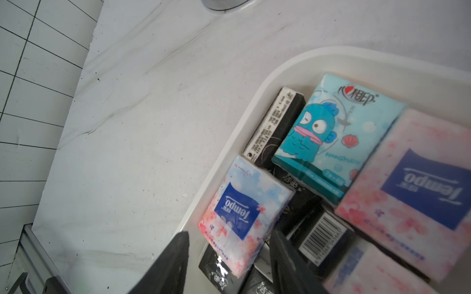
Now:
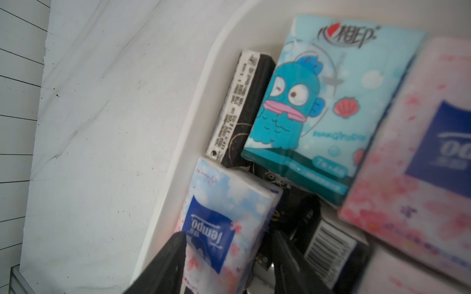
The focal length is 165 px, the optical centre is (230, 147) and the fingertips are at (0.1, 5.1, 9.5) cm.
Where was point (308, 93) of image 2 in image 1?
[326, 127]
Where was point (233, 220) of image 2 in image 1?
[260, 204]
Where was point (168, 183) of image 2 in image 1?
[213, 171]
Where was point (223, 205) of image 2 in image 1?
[254, 192]
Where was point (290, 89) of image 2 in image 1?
[314, 122]
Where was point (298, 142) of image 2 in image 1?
[314, 158]
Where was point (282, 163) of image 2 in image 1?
[301, 170]
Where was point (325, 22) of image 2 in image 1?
[344, 83]
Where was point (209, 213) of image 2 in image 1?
[241, 197]
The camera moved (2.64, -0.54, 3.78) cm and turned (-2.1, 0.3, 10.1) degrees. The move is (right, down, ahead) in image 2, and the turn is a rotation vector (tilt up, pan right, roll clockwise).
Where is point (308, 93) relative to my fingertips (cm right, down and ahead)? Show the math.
Match in image 1: (326, 127)
Lens distortion: small
With the camera's turn undone = (326, 127) rotated by (2.1, -0.3, -10.1) degrees = (320, 104)
Parallax in x = 320 − 308 = 12 px
Pixels from centre = 320 − 230 = 90 px
Depth = (focal length × move right − pixels from centre × move ahead) ÷ parallax = (165 × 2.64 − 90 × 3.78) ÷ 12 = (435.6 − 340.2) ÷ 12 = 95.4 ÷ 12 = 8.0 cm
Right of the camera ≈ 3.8 cm
Down from the camera ≈ -2.4 cm
Offset = (right, down, depth) − fingertips = (3.8, -2.4, 8.0) − (0.1, 5.1, 9.5) = (3.7, -7.5, -1.5) cm
Between the fingers? no
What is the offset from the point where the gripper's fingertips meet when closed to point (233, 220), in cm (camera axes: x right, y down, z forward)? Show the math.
Match in image 1: (260, 204)
Lens distortion: small
With the camera's turn undone = (260, 204) rotated by (2.1, -0.3, -10.1) degrees = (268, 191)
Parallax in x = 268 − 233 = 35 px
Pixels from centre = 268 − 230 = 38 px
Depth = (focal length × move right − pixels from centre × move ahead) ÷ parallax = (165 × 2.64 − 38 × 3.78) ÷ 35 = (435.6 − 143.64) ÷ 35 = 291.96 ÷ 35 = 8.3 cm
Right of the camera ≈ 0.2 cm
Down from the camera ≈ 3.5 cm
Offset = (right, down, depth) − fingertips = (0.2, 3.5, 8.3) − (0.1, 5.1, 9.5) = (0.1, -1.6, -1.2) cm
Between the fingers? no
